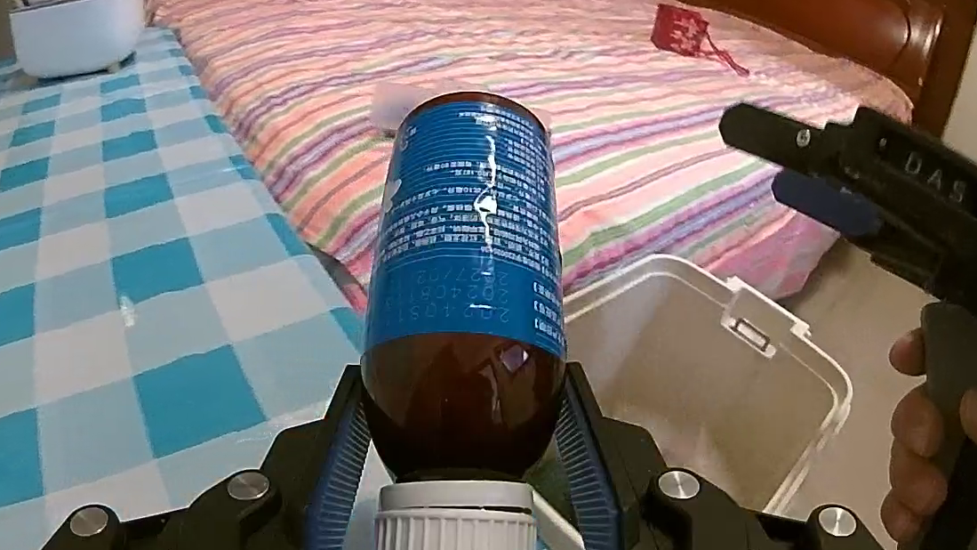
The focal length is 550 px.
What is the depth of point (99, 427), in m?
0.205
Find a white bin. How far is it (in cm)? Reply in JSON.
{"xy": [88, 33], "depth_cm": 57.5}
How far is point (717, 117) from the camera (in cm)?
68.6
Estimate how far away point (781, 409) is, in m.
0.312
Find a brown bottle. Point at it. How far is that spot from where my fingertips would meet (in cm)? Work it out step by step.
Where the fingertips would meet: pixel (456, 393), depth: about 13.1 cm
Brown bottle: pixel (463, 358), depth: about 9.0 cm
Ahead = object depth - fingertip depth = 9.0 - 13.1 = -4.1 cm
Right of the fingertips: about 0.1 cm
Down from the fingertips: about -1.7 cm
Distance = sqrt(ahead^2 + right^2 + down^2) = sqrt((-4.1)^2 + 0.1^2 + (-1.7)^2) = 4.4 cm
